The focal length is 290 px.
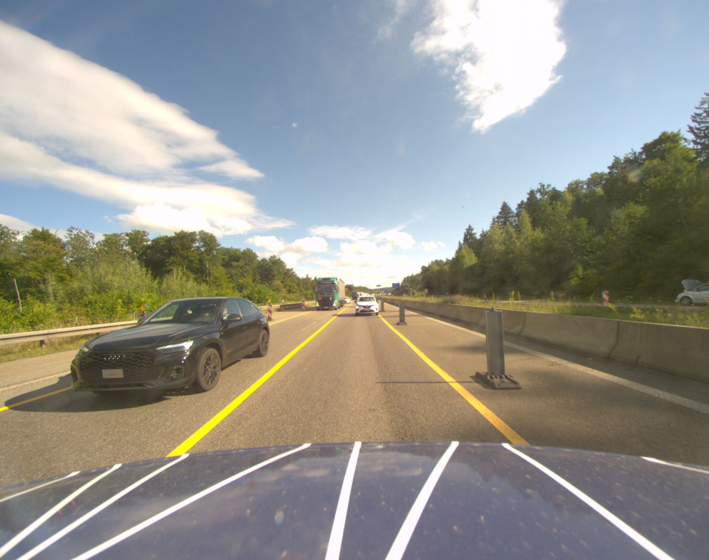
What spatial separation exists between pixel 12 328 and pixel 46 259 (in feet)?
121

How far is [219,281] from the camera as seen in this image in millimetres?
80491

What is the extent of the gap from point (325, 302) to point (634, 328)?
91.6 ft

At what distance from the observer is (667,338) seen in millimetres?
5003

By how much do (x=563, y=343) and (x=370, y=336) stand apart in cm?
649

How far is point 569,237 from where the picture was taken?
40.4 metres

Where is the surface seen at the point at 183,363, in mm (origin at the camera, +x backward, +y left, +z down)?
(-4329, 2589, 1281)

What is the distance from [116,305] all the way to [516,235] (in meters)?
57.0

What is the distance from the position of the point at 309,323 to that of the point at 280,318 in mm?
6353

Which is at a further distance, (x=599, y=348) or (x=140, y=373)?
(x=599, y=348)

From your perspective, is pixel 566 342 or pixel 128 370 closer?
pixel 128 370

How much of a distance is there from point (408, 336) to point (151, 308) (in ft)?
87.6

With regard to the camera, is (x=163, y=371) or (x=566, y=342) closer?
(x=163, y=371)

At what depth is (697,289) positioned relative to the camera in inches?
733

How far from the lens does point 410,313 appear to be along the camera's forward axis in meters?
23.3

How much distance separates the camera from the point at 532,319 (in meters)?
9.11

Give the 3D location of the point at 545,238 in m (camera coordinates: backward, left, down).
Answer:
(-42.19, -28.10, -5.90)

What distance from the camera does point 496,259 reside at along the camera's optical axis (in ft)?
190

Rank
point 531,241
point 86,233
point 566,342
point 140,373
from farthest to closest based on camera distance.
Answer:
point 86,233
point 531,241
point 566,342
point 140,373

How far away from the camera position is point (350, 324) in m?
16.7

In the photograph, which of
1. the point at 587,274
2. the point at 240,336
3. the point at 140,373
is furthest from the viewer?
the point at 587,274

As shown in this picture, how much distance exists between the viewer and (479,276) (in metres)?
68.1

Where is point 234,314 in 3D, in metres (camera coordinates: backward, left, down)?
(-6.61, 2.76, 0.81)
